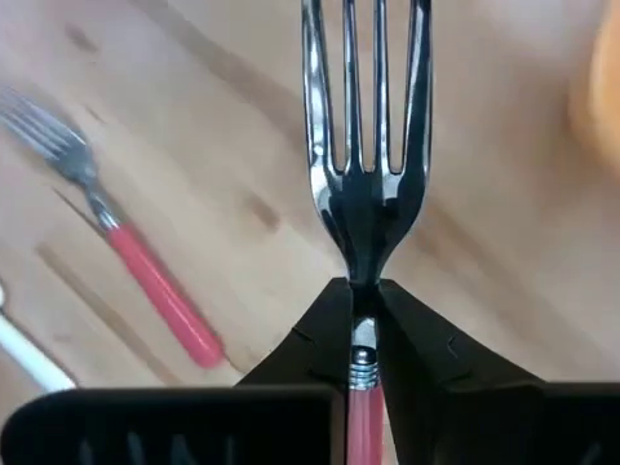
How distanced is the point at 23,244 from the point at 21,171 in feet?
0.154

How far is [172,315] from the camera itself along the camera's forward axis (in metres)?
0.245

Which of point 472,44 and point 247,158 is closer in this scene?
point 472,44

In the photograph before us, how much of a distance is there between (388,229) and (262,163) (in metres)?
0.131

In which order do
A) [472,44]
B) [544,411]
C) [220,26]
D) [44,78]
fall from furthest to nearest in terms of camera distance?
[44,78], [220,26], [472,44], [544,411]

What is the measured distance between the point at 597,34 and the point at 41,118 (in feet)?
0.959

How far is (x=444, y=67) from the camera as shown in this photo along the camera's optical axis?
0.184 m

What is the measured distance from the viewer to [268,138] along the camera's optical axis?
21.5cm

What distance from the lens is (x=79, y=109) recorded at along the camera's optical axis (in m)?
0.246

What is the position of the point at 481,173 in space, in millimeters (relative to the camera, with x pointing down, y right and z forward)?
(-27, 78, 187)

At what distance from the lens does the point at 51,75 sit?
249 millimetres

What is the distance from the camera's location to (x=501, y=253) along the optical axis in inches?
7.47

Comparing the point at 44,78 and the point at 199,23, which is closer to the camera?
the point at 199,23

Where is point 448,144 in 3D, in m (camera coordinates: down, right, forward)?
(-0.041, 0.064, 0.189)

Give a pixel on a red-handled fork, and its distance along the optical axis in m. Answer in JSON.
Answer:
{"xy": [362, 194], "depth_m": 0.099}

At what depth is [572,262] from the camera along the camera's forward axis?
0.593ft

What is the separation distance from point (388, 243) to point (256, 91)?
5.62 inches

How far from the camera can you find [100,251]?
0.849 ft
